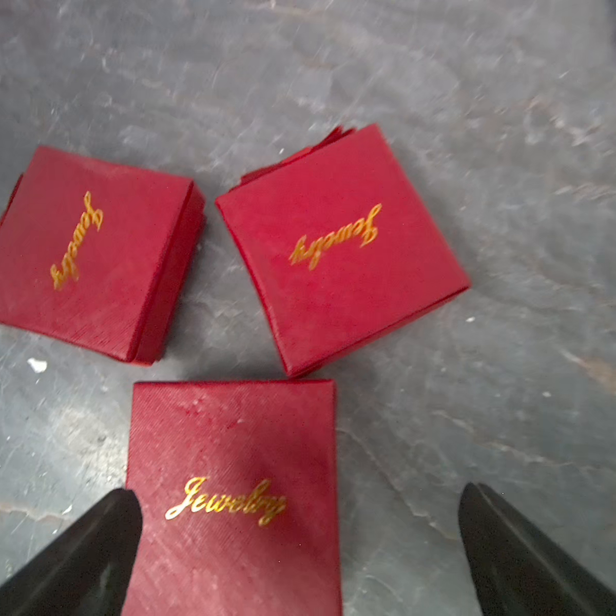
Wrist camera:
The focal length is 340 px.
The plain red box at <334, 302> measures 3 inches across.
